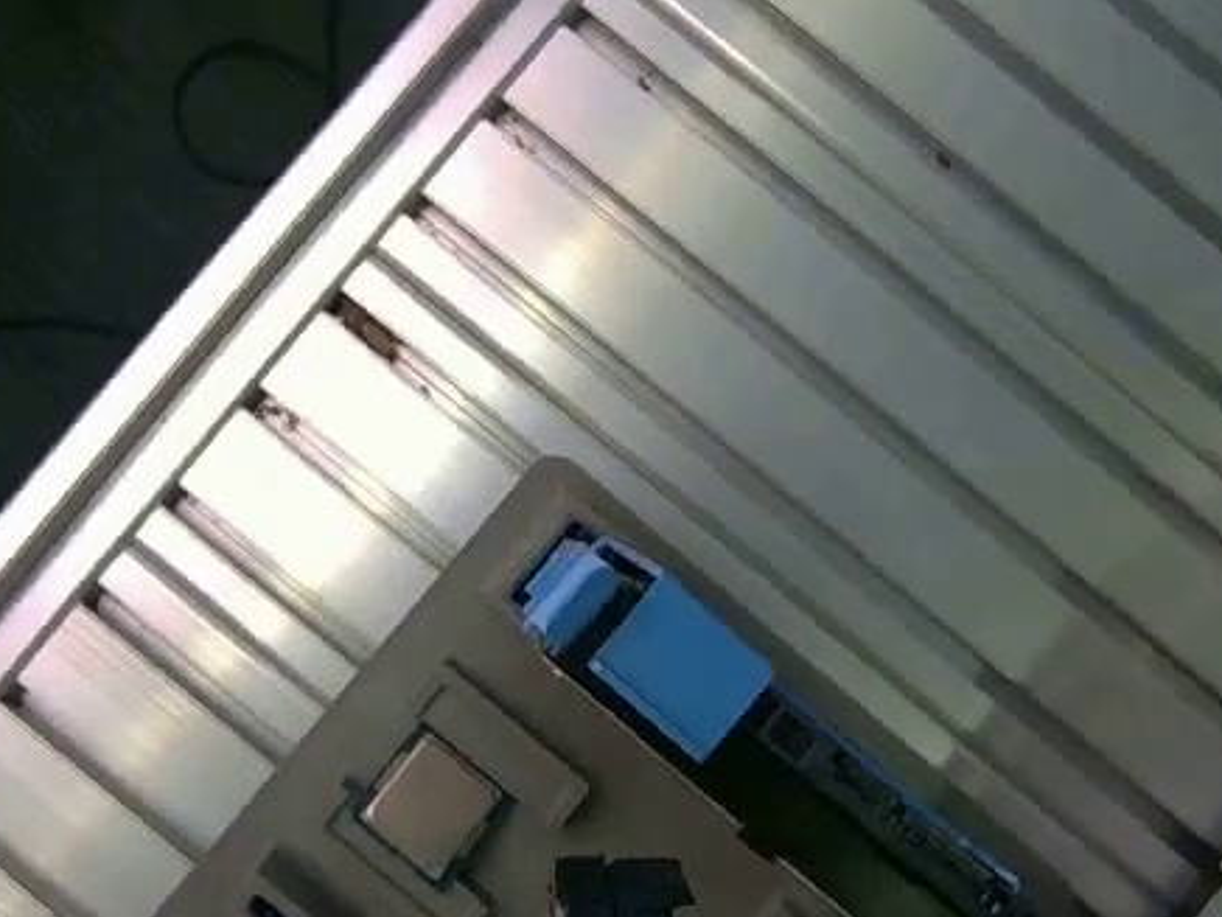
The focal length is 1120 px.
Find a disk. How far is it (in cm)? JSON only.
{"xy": [861, 783], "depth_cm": 19.6}
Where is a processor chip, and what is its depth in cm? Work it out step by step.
Location: (427, 792)
Edges: (387, 771), (474, 842)
Apparent span = √((474 − 387)² + (842 − 771)²) = 112 px
True span ≈ 3.3 cm
Distance from the camera = focal length × true span ÷ apparent span = 1120 × 3.3 ÷ 112 = 33.0 cm
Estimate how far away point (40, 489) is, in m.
0.349
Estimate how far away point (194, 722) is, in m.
0.349
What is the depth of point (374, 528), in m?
0.352
